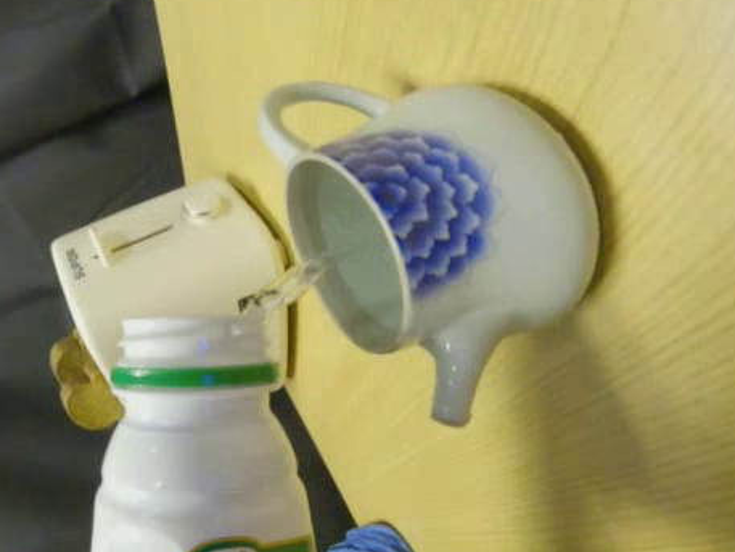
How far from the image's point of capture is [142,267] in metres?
0.32

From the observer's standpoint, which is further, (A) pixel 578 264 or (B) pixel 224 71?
(B) pixel 224 71

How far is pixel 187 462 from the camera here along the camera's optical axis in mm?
86

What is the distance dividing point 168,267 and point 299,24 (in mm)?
201

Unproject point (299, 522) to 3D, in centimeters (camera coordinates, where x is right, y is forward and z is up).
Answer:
(-1.2, 9.6, -5.8)

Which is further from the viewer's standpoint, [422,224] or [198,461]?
[422,224]

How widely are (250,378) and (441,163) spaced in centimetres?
7.2

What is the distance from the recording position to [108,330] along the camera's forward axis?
0.30 meters

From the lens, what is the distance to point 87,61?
53.2cm

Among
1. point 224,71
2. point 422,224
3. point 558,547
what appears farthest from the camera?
point 224,71

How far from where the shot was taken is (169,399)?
0.09m

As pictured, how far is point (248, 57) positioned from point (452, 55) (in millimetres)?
168

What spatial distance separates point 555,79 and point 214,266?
0.27 metres

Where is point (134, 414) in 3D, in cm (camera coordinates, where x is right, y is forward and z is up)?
(-4.5, 9.0, -3.0)

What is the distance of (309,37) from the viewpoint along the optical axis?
222mm

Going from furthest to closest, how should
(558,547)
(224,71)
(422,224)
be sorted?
(224,71) → (558,547) → (422,224)

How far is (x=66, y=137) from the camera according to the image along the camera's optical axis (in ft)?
1.73

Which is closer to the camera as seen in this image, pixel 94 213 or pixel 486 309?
pixel 486 309

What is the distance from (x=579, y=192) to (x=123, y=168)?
569 millimetres

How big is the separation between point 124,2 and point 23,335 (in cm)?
52.1

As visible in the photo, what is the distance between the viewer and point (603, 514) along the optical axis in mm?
171

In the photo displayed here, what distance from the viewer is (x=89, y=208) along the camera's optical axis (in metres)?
0.54

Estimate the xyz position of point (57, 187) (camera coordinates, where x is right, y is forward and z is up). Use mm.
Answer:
(-349, 521, 136)
